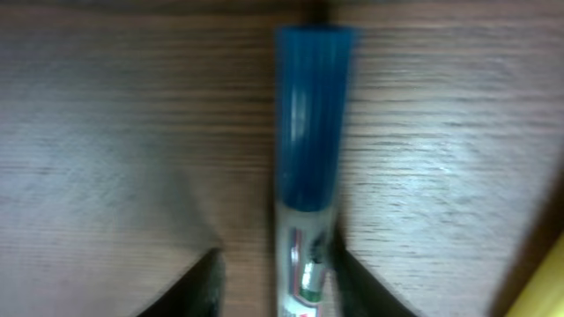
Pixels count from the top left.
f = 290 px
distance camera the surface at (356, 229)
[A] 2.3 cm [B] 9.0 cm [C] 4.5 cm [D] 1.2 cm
[B] 9.0 cm
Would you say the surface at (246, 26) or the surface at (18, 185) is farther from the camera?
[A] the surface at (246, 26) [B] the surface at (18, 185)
[B] the surface at (18, 185)
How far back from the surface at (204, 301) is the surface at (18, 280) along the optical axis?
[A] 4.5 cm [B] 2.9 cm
[A] 4.5 cm
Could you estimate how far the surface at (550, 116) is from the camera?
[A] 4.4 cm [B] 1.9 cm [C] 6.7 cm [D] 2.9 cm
[C] 6.7 cm
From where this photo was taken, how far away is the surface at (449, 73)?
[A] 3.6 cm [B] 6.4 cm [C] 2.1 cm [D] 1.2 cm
[B] 6.4 cm
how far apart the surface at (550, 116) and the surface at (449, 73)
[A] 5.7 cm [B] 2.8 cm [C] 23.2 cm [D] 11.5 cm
[B] 2.8 cm
